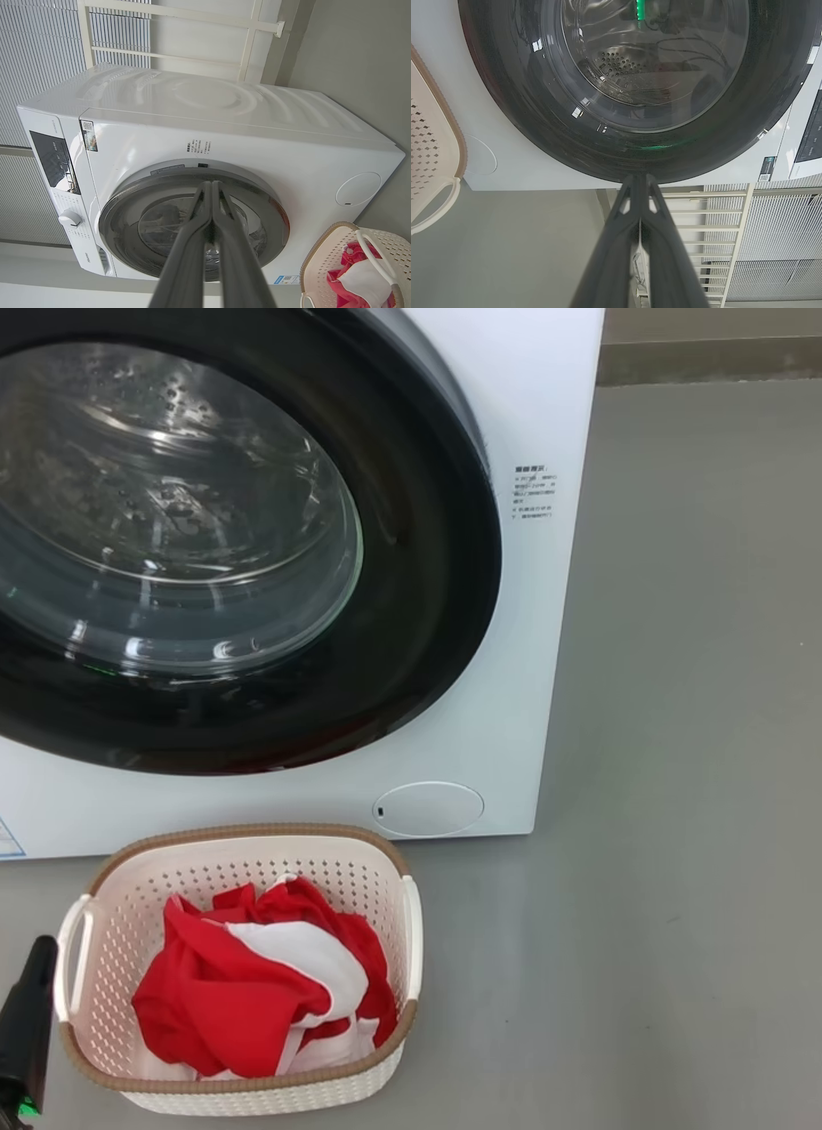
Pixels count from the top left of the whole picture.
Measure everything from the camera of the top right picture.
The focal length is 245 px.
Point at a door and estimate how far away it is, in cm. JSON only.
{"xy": [768, 97], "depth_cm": 34.3}
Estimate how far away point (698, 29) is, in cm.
33.8
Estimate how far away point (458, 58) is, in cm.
35.7
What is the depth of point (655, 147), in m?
0.41
